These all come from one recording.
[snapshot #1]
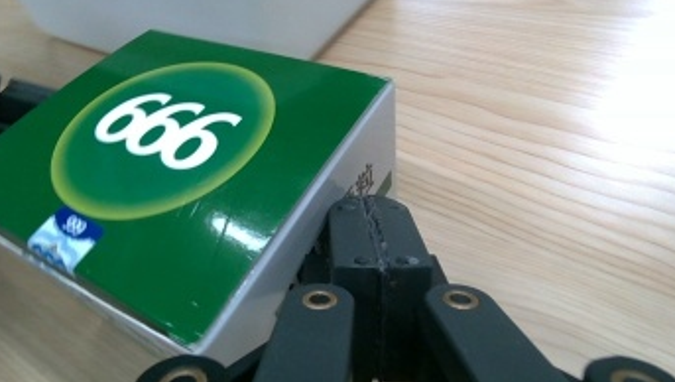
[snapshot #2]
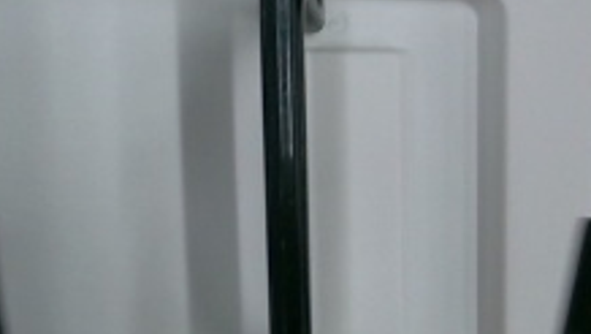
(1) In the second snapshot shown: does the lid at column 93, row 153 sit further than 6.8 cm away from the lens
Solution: Yes.
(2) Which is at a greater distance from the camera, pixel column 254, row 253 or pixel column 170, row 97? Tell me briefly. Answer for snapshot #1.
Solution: Probably pixel column 170, row 97.
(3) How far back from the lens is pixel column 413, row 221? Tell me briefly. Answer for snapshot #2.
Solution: I'd estimate 16.4 cm.
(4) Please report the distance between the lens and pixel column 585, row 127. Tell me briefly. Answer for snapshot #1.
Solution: 18.9 cm or so.
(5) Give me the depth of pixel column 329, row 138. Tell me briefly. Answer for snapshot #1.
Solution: About 10.0 cm.
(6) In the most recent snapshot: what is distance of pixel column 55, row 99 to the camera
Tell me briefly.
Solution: Around 11.2 cm.
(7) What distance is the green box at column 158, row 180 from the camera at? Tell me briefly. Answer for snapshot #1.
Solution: 10.7 cm.
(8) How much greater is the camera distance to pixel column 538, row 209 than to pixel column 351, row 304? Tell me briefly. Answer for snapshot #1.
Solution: Just about 9.4 cm.
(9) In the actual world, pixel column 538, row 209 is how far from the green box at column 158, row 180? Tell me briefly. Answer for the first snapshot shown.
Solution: approx 13.4 cm
